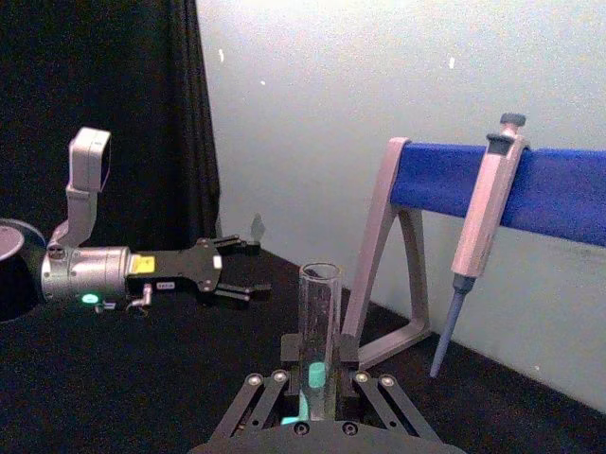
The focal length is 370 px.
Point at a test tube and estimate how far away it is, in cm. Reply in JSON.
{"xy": [327, 283], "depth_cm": 13.5}
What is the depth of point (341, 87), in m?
0.60
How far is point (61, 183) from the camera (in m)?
0.82
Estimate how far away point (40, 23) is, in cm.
74.8
